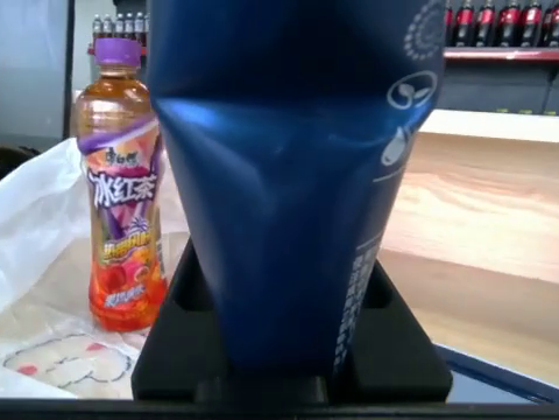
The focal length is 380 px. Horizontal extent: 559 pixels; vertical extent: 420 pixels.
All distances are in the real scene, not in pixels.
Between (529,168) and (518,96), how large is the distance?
1.24 metres

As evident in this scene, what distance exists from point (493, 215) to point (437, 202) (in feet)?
0.19

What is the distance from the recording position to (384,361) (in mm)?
72

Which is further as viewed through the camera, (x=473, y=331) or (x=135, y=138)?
(x=473, y=331)

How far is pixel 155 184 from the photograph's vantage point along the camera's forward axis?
0.28 meters

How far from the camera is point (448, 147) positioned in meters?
0.44

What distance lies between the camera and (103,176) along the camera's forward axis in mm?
253

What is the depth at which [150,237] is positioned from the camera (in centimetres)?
28.6

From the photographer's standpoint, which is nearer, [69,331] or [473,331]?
[69,331]

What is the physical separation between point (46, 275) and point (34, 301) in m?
0.03

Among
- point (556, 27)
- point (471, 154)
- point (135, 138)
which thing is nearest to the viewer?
point (135, 138)

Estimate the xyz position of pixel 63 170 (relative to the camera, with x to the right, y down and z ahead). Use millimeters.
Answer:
(-195, -35, 325)

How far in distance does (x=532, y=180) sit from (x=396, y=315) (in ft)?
1.37

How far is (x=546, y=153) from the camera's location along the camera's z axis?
409 millimetres

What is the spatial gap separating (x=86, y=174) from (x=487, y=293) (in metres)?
0.40

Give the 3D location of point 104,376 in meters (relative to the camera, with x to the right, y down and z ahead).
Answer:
(-0.117, 0.111, 0.244)

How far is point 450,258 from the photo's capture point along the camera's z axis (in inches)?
18.77

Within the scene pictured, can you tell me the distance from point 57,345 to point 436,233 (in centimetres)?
41.3

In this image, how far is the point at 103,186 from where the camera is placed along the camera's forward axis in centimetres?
25.7

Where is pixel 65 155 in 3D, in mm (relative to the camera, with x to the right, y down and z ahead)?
(-193, -49, 325)

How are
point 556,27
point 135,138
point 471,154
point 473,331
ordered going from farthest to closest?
1. point 556,27
2. point 471,154
3. point 473,331
4. point 135,138

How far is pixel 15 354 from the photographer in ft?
0.83

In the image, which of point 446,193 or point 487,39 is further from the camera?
point 487,39
